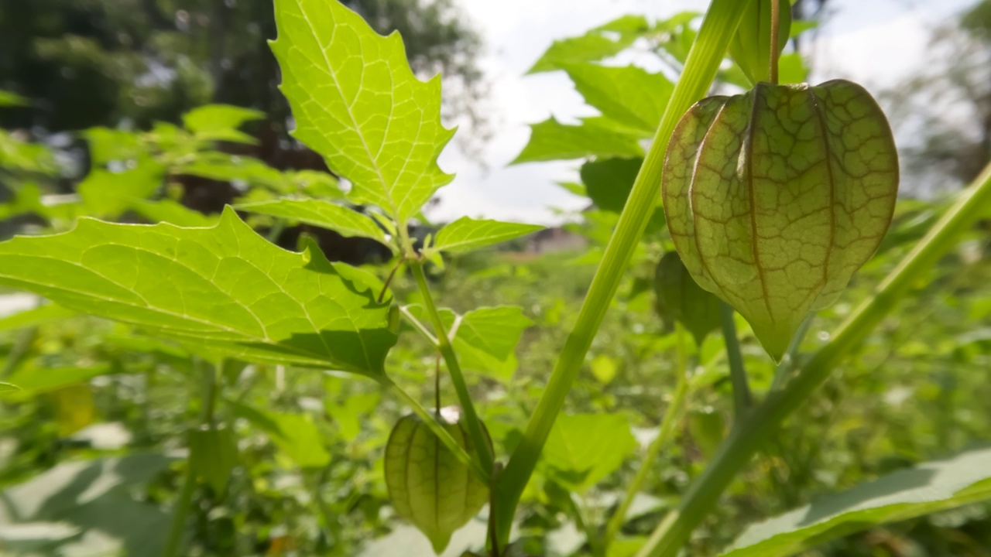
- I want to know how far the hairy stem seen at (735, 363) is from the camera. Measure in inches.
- 5 in
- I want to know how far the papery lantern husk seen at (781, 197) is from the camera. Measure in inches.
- 3 in
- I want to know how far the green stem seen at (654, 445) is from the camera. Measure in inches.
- 6 in
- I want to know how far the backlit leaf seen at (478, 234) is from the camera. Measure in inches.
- 4 in
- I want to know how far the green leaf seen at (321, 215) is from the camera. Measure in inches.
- 4 in
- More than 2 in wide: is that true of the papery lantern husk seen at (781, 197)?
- No
